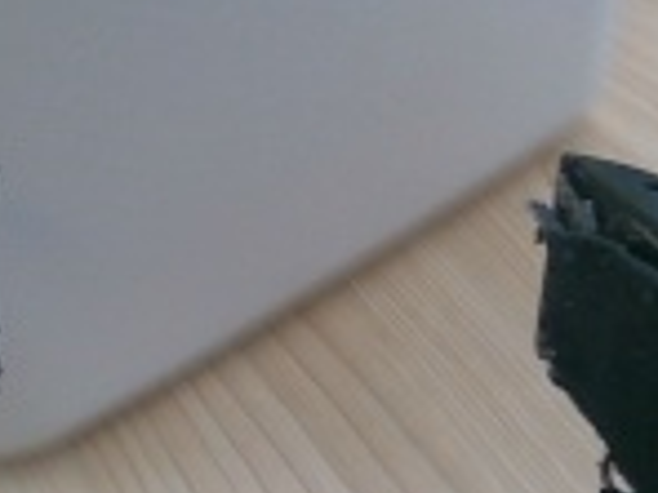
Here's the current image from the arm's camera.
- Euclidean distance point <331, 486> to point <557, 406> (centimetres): 6
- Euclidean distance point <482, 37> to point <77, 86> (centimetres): 12
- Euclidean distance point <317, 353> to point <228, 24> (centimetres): 11
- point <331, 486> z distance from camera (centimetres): 25
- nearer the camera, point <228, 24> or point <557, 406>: point <228, 24>
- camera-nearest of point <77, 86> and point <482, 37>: point <77, 86>
